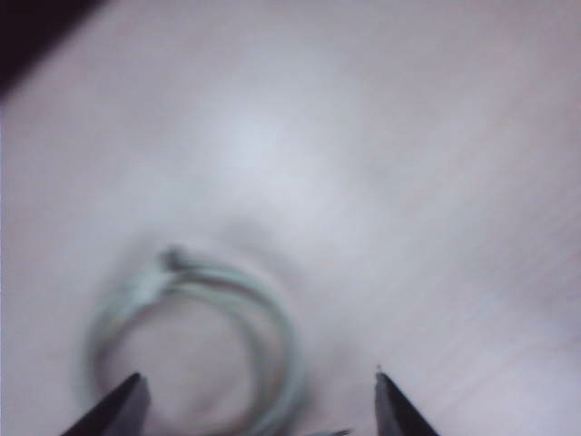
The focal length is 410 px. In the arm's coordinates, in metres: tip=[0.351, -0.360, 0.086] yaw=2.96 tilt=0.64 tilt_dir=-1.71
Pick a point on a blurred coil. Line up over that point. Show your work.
Blurred coil: pixel (196, 345)
Where the gripper would land: (275, 346)
Gap right in the image ≈ -0.027 m
Gap up in the image ≈ 0.000 m
Image right, in the arm's axes = (cos(yaw), sin(yaw)) = (cos(2.96), sin(2.96)) = (-0.984, 0.181)
Image up, in the arm's axes = (-sin(yaw), cos(yaw)) = (-0.181, -0.984)
Move = gap right · image right + gap up · image up = -0.027 · (-0.984, 0.181) + 0.000 · (-0.181, -0.984) = (0.027, -0.005) m
Target = tip + move = (0.351, -0.360) + (0.027, -0.005) = (0.378, -0.365) m
Length of the move = √(0.027² + (-0.005)²) = 0.027 m
Lined up to begin with (within 0.02 m)? 0.027 ≥ 0.02, so no
